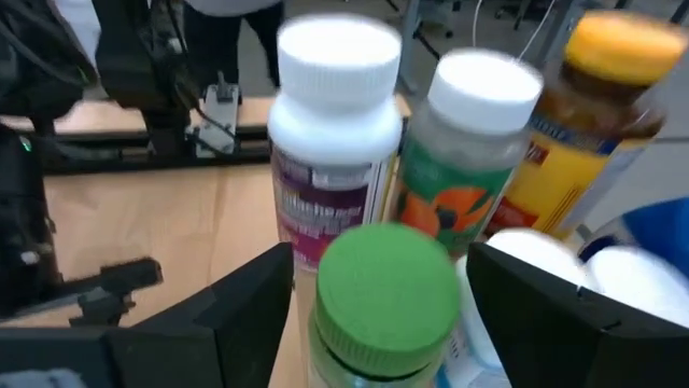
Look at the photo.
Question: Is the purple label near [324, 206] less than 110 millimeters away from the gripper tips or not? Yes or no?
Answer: yes

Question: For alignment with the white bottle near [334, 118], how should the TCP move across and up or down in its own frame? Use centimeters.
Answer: 1.5 centimeters left; 3.5 centimeters up

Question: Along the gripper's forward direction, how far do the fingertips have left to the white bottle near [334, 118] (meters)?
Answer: 0.050 meters

